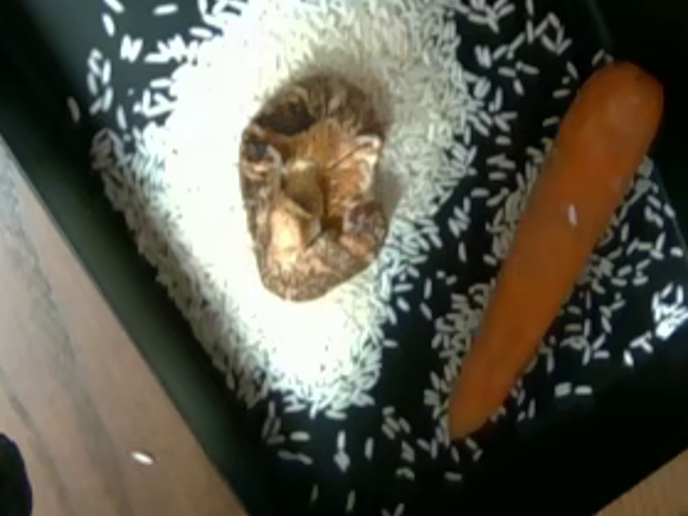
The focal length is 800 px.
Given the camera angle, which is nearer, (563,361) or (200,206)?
(200,206)

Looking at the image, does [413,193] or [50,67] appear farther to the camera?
[413,193]

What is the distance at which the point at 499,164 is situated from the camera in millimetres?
265

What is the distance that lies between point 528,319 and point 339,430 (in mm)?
74

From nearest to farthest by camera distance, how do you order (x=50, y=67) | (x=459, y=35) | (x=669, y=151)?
1. (x=50, y=67)
2. (x=459, y=35)
3. (x=669, y=151)

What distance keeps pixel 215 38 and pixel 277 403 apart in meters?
0.117

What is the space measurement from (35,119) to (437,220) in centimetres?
12.5

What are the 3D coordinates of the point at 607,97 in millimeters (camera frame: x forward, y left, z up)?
(242, -83, 50)

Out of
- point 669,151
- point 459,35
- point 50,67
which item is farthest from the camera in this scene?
point 669,151

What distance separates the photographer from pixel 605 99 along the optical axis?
24.2 cm

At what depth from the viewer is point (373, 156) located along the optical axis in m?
0.236

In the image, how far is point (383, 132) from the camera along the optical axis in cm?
25.1

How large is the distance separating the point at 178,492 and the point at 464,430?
9.6cm

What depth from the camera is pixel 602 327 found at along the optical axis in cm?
29.2

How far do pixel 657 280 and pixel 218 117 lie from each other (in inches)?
6.75

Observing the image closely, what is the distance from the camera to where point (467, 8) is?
0.248m

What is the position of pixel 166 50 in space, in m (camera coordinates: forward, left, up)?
(0.230, 0.050, 0.060)

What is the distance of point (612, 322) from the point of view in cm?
29.3

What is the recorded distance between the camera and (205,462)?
0.888ft

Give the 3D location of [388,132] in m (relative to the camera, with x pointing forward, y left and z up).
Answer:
(0.251, -0.014, 0.040)

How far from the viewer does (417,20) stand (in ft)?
0.803

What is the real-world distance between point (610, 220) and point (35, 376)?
0.604 ft

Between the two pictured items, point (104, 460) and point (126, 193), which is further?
point (104, 460)
